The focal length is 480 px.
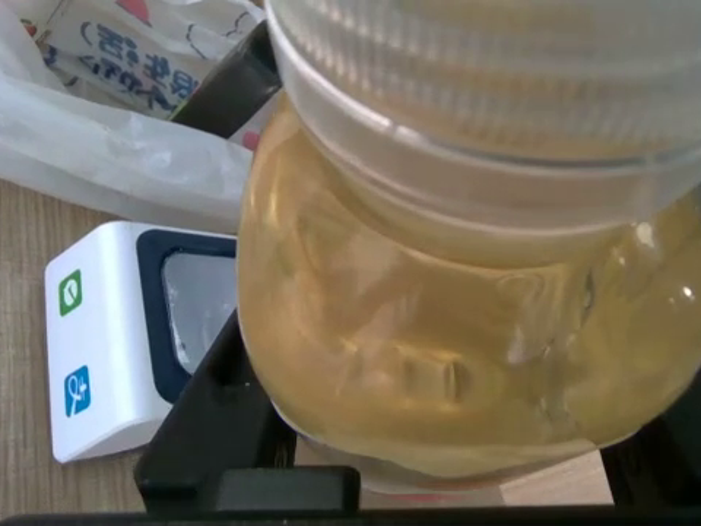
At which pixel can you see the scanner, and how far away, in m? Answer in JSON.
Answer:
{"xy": [129, 351], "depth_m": 0.203}

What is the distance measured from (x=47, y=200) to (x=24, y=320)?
7.1 centimetres

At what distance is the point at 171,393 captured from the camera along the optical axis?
202mm

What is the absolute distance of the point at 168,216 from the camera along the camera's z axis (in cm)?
27.5

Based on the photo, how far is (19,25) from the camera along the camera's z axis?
218 millimetres

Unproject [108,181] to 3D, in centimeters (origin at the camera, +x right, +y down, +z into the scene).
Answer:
(-12.1, -4.1, 25.0)

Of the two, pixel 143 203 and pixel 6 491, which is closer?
pixel 6 491

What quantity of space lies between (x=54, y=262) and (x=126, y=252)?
0.044m

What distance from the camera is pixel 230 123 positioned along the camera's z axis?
0.332 metres

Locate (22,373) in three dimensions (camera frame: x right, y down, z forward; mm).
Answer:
(-143, 48, 220)

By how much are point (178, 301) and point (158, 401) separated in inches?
1.92

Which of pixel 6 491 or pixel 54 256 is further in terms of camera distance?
pixel 54 256

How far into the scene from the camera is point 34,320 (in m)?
0.234

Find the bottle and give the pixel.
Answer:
[479,322]

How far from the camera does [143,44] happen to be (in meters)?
0.365

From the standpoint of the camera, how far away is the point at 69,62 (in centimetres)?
31.7

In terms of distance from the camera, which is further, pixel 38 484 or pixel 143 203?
pixel 143 203

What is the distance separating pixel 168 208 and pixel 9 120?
77mm

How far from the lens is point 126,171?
24.6 centimetres
